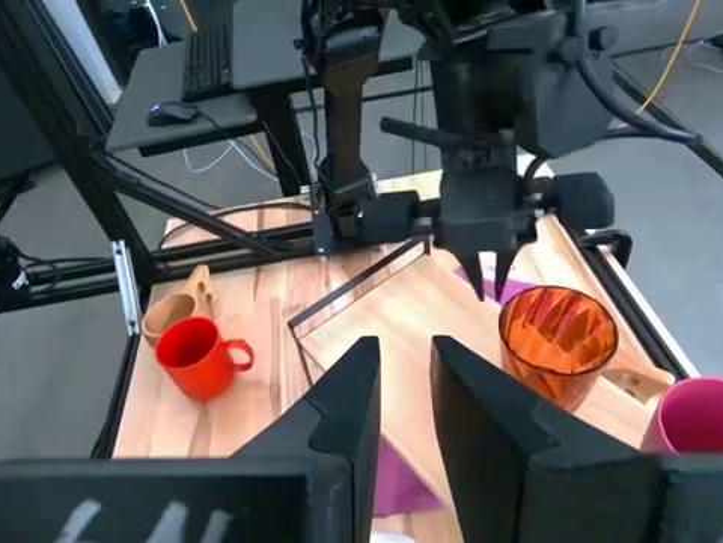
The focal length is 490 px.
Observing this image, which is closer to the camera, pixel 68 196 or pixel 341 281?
pixel 341 281

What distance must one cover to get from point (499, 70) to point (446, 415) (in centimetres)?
29.7

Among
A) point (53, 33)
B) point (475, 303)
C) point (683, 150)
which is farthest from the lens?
point (53, 33)

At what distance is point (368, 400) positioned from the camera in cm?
7.5

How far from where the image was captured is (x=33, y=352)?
6.362 feet

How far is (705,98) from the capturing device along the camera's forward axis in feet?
8.655

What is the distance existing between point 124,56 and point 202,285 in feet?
10.684

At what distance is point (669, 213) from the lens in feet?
6.737

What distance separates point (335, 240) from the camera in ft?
2.846

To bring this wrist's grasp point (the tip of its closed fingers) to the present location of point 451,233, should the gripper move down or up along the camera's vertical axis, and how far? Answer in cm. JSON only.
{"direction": "up", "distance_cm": 4.8}

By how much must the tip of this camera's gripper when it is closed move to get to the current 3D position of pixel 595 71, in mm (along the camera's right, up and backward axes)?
(135, 143, -194)

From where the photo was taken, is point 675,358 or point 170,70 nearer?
point 675,358

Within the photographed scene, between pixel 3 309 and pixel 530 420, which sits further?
pixel 3 309

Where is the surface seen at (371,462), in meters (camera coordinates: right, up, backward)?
(0.002, -0.032, -0.081)

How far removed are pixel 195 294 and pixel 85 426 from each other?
4.086ft

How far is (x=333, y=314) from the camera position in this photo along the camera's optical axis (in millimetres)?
569

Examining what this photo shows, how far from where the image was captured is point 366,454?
7.4cm

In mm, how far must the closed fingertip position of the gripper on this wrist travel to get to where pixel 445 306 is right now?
459

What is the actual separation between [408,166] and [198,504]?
2538mm

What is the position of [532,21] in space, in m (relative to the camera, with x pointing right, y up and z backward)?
(0.107, 0.155, -0.302)

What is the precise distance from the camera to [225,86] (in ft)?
4.010

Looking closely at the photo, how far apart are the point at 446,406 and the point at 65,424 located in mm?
1959

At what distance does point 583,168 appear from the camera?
2.357 metres

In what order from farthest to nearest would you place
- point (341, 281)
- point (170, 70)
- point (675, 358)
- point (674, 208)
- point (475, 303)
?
point (674, 208) > point (170, 70) > point (341, 281) > point (675, 358) > point (475, 303)

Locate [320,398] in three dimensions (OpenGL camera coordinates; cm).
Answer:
(-0.6, -1.9, -7.4)

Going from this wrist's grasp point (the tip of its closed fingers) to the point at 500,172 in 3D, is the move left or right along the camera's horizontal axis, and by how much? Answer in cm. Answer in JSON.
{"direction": "right", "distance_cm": 9.6}

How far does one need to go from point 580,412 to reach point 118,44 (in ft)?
12.399
